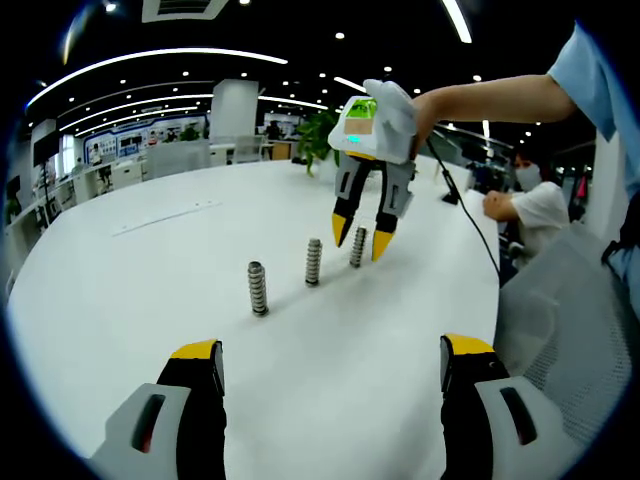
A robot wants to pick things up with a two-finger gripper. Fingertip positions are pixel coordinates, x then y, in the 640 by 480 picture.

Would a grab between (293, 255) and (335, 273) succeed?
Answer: Yes

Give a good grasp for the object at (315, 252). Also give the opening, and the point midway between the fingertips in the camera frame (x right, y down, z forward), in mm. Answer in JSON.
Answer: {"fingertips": [[299, 263], [326, 265]], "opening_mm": 31, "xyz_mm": [-18, 25, 240]}

